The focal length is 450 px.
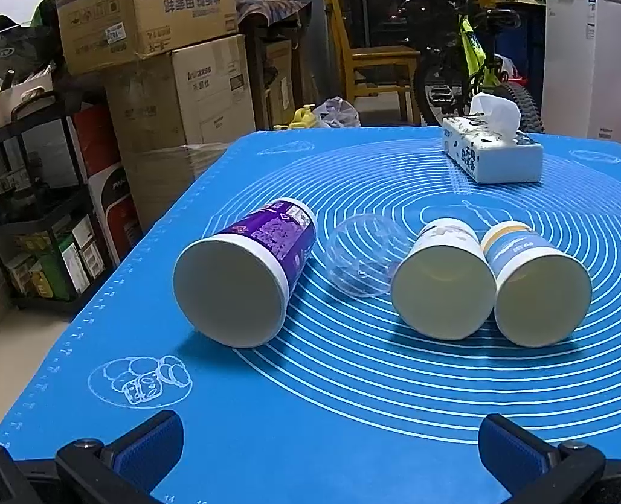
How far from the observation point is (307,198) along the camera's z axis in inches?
20.20

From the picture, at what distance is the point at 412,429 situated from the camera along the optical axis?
23.2cm

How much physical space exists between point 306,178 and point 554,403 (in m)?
0.413

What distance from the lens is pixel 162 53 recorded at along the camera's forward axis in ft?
3.208

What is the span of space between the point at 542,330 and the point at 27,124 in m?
1.102

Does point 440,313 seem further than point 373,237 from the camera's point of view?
No

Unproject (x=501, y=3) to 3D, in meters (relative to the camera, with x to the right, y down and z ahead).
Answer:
(0.985, -1.367, 2.002)

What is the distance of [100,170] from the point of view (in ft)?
3.820

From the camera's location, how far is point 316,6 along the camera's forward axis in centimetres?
199.5

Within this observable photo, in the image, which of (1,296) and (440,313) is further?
(1,296)

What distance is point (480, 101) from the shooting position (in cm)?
52.5

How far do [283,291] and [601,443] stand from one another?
0.702 ft

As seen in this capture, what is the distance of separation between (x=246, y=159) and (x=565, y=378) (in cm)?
53.9

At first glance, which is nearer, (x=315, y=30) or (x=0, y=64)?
(x=0, y=64)

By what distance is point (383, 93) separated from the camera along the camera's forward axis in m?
2.812

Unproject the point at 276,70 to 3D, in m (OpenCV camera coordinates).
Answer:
(-0.129, -0.671, 1.566)

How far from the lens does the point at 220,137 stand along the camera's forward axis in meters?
1.232
